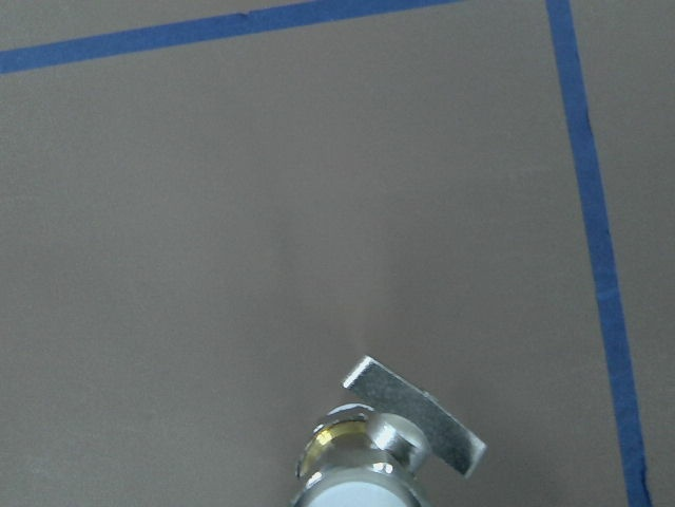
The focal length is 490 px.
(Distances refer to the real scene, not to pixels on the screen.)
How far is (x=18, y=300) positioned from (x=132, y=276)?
5.3cm

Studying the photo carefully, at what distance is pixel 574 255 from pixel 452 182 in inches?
2.40

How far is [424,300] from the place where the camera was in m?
0.213

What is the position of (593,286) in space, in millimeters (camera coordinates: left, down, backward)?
(-111, 13, -211)

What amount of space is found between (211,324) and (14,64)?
14.6 cm

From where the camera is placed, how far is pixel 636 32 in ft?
0.695

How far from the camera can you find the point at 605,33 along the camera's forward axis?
21.2cm

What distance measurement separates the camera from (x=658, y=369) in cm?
21.0

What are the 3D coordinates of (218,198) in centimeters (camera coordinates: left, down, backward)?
(5.2, -2.5, -21.5)

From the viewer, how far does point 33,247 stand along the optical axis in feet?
0.712

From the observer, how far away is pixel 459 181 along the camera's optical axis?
0.698ft

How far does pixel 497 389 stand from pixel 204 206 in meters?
0.150

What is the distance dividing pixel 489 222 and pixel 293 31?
0.394ft

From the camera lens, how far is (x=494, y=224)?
0.212 metres

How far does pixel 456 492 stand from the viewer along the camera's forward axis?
211 millimetres

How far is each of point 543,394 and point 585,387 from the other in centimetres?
1.9

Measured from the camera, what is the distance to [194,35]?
21.7cm

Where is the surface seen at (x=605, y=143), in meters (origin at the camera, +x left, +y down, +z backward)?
(-0.116, -0.049, -0.212)
